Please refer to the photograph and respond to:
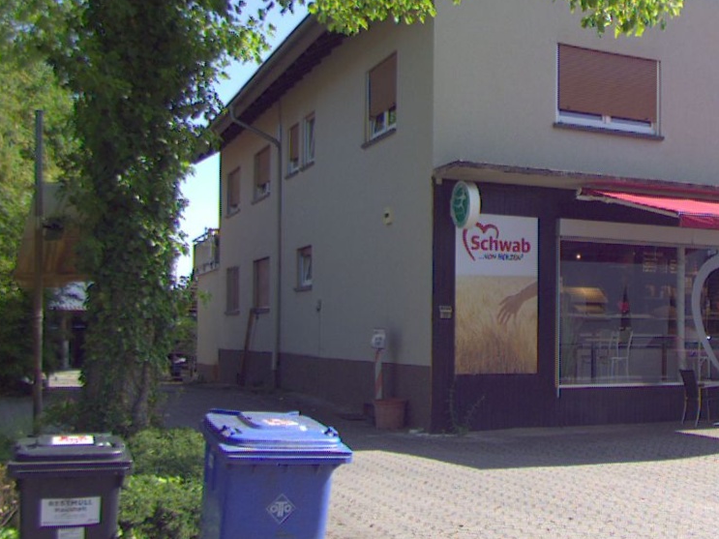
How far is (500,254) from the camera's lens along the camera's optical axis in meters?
14.0

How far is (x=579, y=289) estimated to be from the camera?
65.8 feet

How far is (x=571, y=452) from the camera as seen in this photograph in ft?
36.9

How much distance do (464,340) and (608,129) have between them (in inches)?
160

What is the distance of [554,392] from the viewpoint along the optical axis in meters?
14.3

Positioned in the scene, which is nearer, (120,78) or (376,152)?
(120,78)

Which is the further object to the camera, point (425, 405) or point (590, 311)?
point (590, 311)

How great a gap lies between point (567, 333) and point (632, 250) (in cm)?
716

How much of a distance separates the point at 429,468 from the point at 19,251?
4319 mm

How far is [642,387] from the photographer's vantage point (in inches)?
580

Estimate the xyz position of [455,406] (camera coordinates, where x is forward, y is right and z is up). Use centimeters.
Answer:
(1369, 139, -190)

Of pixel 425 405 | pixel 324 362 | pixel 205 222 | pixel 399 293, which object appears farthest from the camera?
pixel 205 222

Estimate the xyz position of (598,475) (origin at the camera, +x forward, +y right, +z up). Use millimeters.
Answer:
(9434, 2432, -2027)

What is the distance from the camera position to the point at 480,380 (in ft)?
45.4

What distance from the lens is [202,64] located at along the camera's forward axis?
7454 millimetres

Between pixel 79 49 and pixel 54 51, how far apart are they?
45 centimetres

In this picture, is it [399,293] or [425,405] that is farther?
[399,293]

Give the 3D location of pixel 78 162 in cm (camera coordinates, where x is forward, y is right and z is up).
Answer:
(772, -207, 77)

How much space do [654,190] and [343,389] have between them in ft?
21.6

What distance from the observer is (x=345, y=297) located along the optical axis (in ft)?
56.7

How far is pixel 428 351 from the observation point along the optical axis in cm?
1371

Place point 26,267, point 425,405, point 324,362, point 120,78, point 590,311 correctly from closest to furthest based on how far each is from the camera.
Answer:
point 120,78
point 26,267
point 425,405
point 324,362
point 590,311

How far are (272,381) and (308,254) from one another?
114 inches
